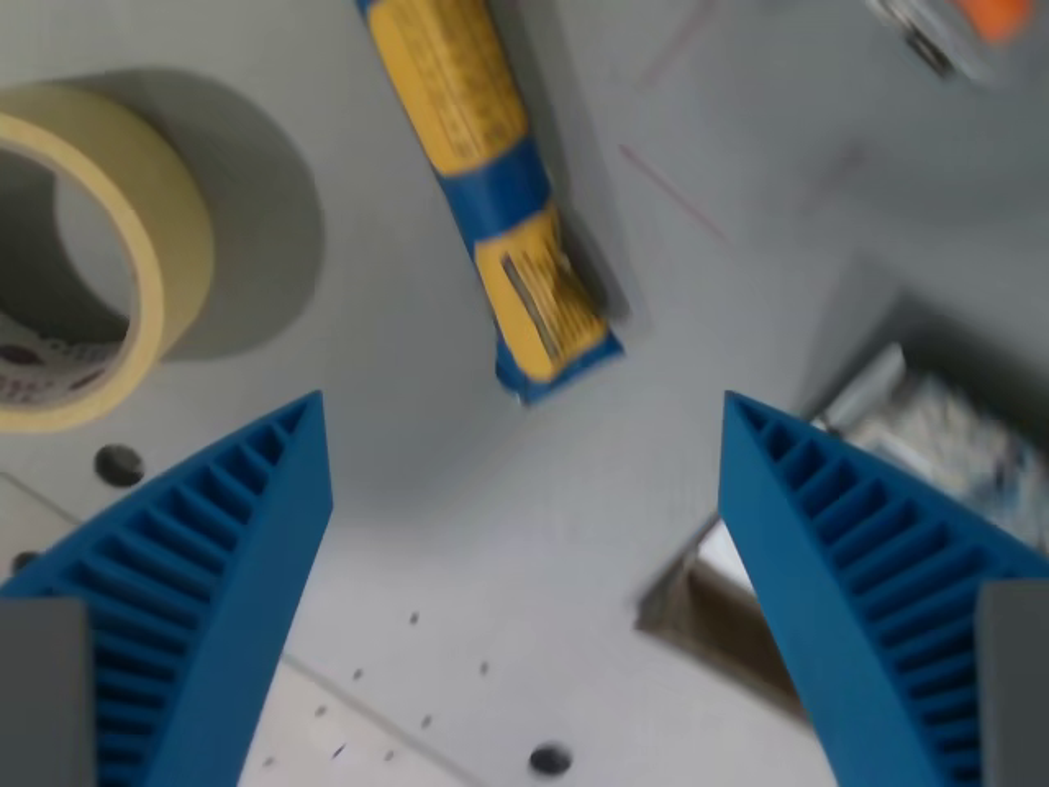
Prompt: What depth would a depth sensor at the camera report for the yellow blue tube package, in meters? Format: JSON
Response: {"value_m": 0.272}

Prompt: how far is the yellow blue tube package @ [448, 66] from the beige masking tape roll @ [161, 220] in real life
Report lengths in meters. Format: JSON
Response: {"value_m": 0.094}

